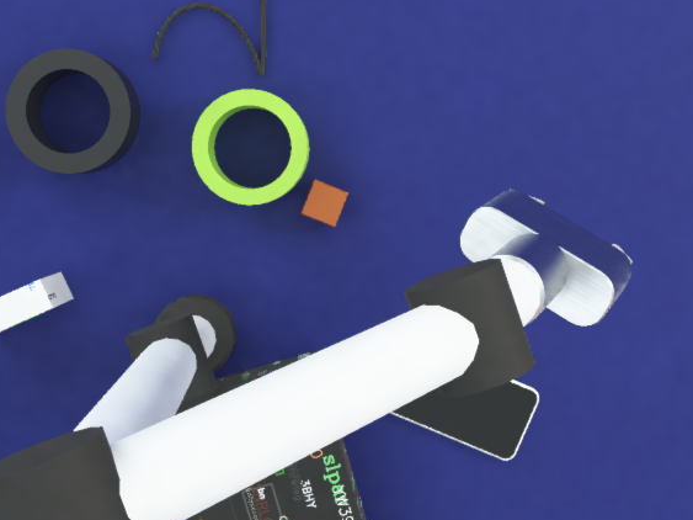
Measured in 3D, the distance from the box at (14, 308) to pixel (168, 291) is 0.15m.
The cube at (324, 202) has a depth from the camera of 1.03m.
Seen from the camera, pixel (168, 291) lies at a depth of 1.07m.
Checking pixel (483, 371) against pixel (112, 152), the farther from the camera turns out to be pixel (112, 152).
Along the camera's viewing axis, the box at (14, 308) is 1.00m out.
